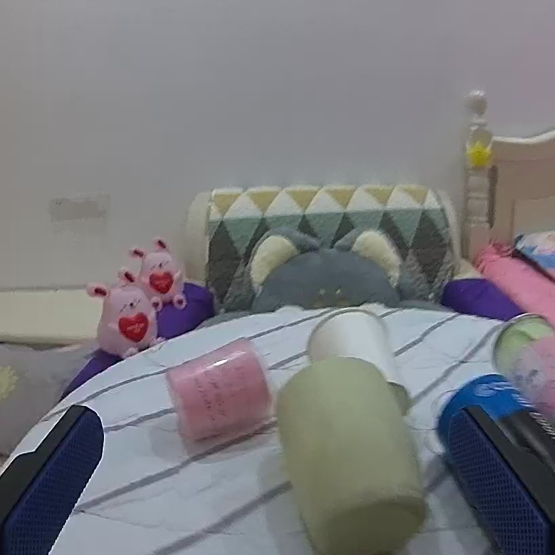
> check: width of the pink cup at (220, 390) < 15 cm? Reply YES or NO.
YES
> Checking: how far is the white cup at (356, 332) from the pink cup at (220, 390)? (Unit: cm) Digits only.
11.0
